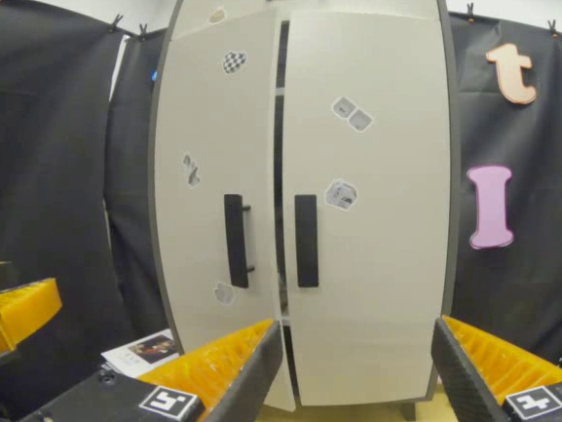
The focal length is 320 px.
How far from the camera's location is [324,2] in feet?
1.418

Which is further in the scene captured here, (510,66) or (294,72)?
(510,66)

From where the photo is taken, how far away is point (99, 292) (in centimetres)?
106.6

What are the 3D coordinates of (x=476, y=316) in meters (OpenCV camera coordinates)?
(0.689, 0.451, 0.912)

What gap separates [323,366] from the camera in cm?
47.4

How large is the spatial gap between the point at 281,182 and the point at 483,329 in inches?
40.91

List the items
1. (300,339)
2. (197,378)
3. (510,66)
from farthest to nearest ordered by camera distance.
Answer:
(510,66)
(300,339)
(197,378)

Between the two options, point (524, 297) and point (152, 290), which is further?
point (152, 290)

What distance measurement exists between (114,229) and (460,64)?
149.6 centimetres

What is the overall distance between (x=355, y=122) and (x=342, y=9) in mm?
258

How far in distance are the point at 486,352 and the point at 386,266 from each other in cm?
34.9

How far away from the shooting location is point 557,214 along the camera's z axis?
0.776 metres

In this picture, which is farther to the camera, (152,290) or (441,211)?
(152,290)

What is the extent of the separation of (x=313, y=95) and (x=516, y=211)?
88.8cm

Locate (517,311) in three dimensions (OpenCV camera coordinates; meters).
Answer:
(0.857, 0.448, 0.862)

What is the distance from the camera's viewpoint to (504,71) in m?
0.787

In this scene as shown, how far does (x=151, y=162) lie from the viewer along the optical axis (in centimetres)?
52.2

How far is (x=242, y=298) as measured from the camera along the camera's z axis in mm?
473

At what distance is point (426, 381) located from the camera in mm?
459

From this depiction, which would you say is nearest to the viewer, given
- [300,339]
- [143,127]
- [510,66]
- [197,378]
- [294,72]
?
[197,378]

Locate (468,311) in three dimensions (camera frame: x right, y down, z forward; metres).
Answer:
(0.654, 0.424, 0.919)

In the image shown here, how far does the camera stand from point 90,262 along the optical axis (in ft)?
3.408

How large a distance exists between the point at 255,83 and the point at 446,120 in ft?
0.947
